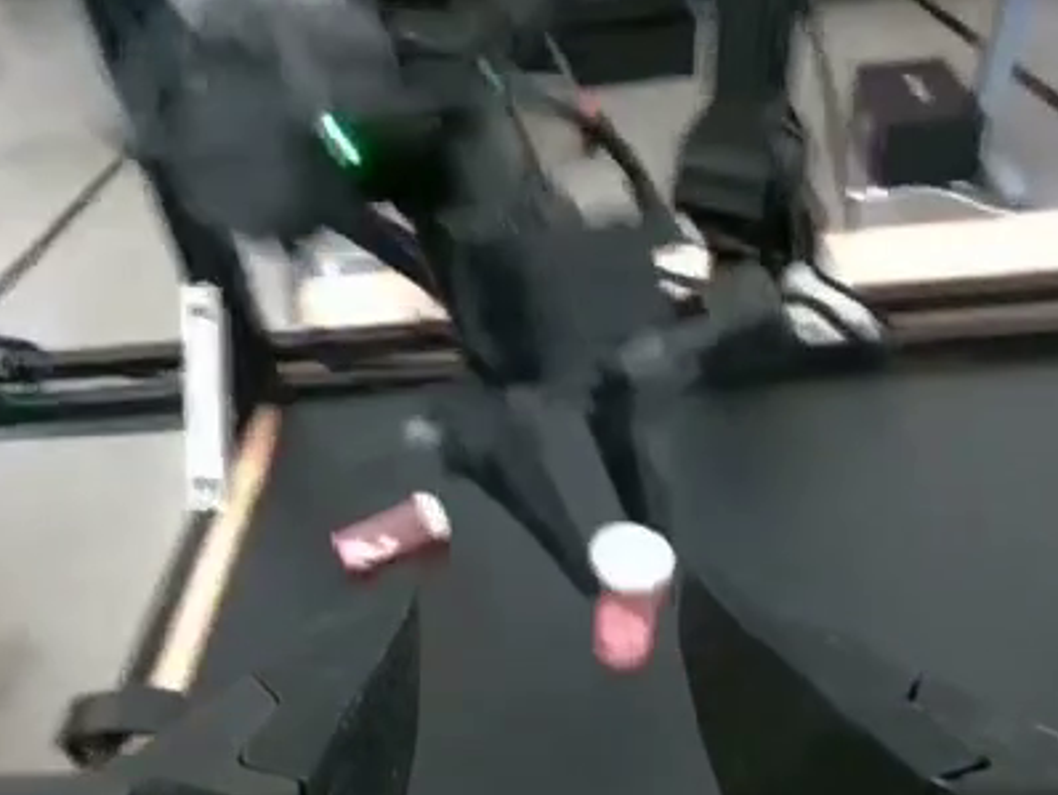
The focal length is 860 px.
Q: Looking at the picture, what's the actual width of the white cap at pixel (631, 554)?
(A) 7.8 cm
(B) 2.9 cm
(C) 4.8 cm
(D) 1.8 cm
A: B
